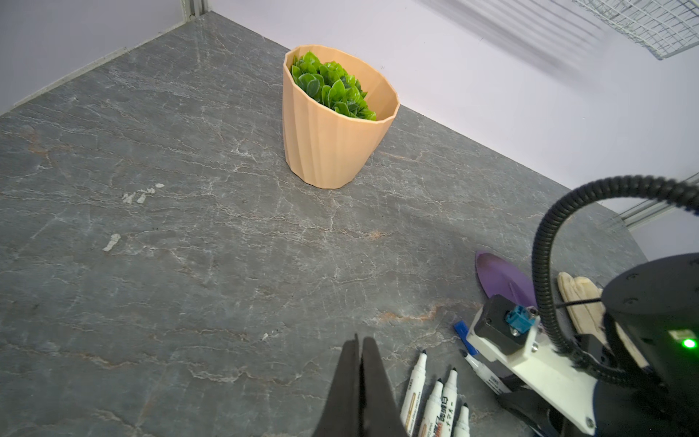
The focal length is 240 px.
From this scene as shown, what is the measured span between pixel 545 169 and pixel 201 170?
753 millimetres

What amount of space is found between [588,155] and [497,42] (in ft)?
1.166

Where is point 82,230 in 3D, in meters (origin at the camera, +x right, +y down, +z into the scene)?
(-0.244, 0.013, 0.221)

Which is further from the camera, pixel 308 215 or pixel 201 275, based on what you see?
pixel 308 215

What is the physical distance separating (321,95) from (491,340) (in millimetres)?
260

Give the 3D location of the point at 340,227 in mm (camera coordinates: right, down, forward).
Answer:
(-17, 15, 321)

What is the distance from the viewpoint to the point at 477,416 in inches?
10.00

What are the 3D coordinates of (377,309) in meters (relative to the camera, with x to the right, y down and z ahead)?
(0.026, 0.100, 0.278)

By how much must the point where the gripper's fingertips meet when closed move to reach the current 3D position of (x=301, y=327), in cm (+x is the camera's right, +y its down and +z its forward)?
(-5.1, 5.1, 14.6)

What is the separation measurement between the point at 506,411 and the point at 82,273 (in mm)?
425

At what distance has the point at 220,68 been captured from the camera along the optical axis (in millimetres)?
411

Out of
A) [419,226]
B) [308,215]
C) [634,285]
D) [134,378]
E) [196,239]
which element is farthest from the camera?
[419,226]

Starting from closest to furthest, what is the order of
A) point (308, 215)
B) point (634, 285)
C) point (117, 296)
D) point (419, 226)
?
point (634, 285) < point (117, 296) < point (308, 215) < point (419, 226)

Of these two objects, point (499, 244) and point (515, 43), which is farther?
point (515, 43)

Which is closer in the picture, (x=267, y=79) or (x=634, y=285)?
(x=634, y=285)

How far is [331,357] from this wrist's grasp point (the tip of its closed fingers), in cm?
16.2

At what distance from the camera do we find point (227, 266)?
246 mm

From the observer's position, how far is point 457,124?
588 mm

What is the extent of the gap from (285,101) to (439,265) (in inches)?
10.85

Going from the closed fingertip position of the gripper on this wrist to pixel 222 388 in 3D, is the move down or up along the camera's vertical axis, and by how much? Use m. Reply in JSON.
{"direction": "down", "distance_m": 0.079}

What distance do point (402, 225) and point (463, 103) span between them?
0.364 m

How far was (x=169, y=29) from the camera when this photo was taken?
1.433 ft

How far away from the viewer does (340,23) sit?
49.9cm

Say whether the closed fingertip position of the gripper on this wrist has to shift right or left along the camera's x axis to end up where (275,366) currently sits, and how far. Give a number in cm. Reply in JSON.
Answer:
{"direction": "left", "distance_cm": 6.8}

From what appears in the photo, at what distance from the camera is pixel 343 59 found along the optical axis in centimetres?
31.9

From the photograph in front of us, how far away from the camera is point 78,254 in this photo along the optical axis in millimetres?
210

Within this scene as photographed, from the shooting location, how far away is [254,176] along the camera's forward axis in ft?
1.039
